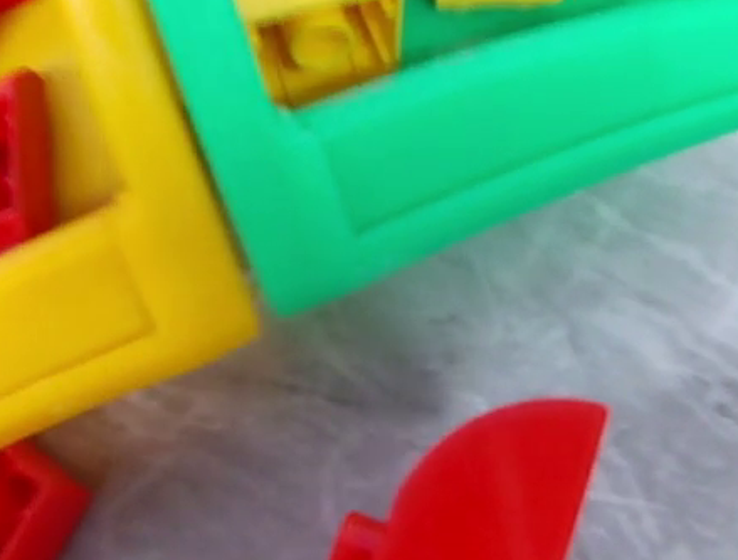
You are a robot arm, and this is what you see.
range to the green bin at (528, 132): 107 mm
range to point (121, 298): 99 mm
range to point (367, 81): 146 mm
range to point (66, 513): 116 mm
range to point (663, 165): 149 mm
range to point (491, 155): 106 mm
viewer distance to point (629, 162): 115 mm
